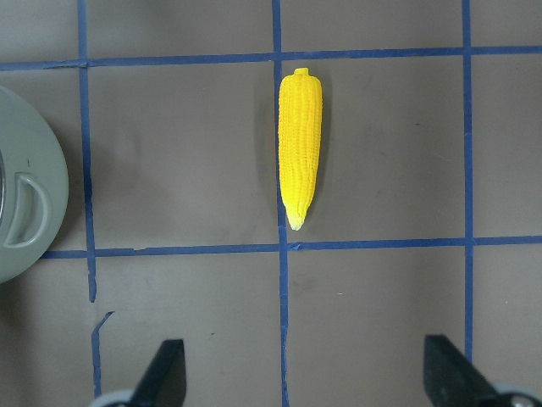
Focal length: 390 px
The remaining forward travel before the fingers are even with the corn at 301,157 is 11.7 inches.
